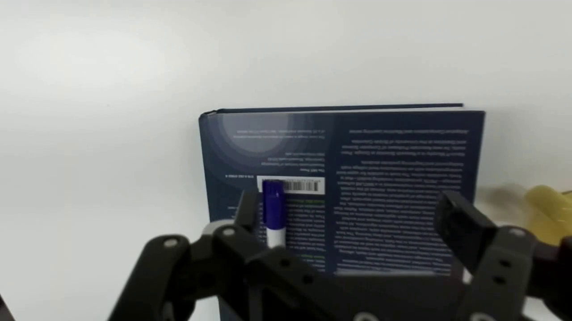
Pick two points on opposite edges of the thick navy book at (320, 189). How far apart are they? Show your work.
True size ≈ 20.5 cm
Opposite edges: (207, 189), (475, 189)
Size in pixels = 475 − 207 = 268 px
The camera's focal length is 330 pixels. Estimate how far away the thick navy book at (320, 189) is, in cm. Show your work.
Distance = focal length × true size / size in pixels = 330 × 20.5 / 268 = 25.2 cm
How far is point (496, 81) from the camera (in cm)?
24.5
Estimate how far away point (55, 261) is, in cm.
39.7
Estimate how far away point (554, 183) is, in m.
0.259
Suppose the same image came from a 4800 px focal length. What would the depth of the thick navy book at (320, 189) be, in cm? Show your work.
Distance = focal length × true size / size in pixels = 4800 × 20.5 / 268 = 367.2 cm
